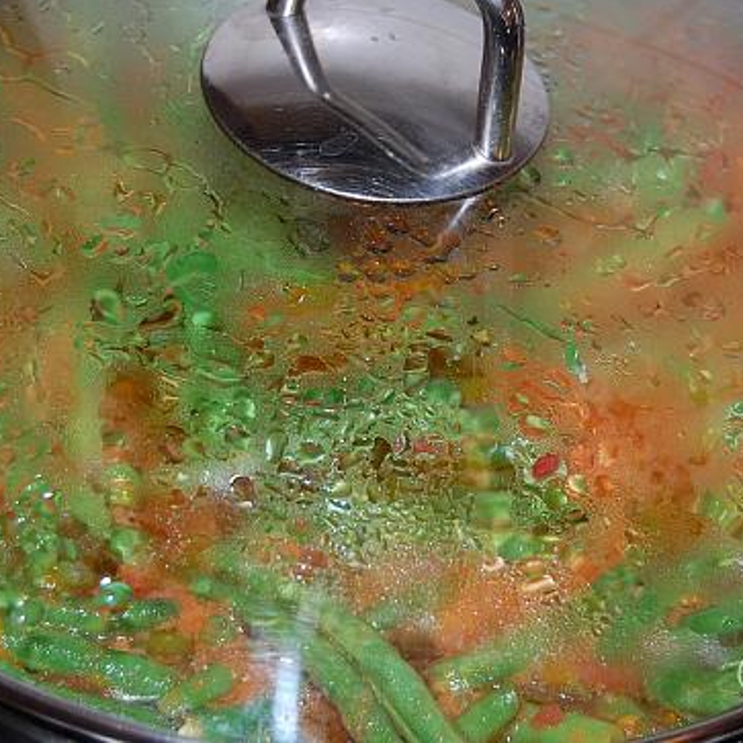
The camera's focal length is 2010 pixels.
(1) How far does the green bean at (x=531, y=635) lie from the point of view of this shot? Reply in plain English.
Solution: Somewhere near 43.4cm.
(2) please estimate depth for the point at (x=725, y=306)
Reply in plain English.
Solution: Close to 49.0cm.
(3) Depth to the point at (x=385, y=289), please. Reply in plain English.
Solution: I'd say 47.0cm.
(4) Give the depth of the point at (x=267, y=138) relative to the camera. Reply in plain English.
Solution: About 49.3cm from the camera.
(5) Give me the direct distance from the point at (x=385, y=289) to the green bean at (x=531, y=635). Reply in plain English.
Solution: Somewhere around 8.9cm.
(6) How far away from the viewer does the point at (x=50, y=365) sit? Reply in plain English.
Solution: 45.2cm from the camera.
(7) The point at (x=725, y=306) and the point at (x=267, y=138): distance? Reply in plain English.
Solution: About 11.9cm, straight-line.
